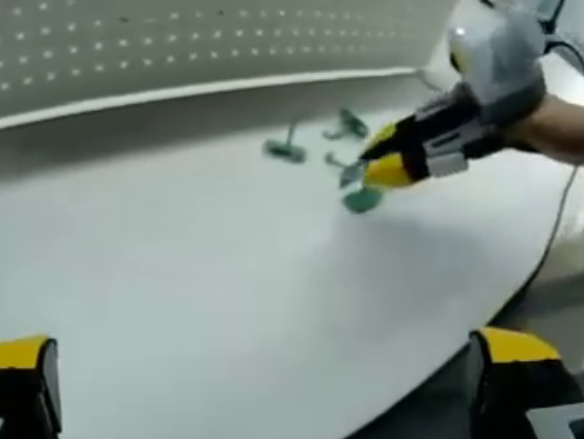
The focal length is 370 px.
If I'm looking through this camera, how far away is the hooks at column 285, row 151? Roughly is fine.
15 in
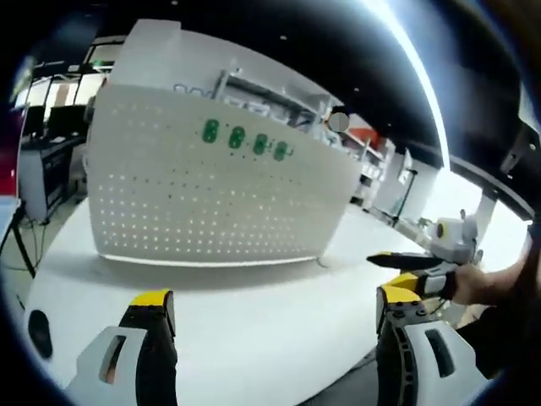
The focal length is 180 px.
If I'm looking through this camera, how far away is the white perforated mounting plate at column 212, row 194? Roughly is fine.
14 in
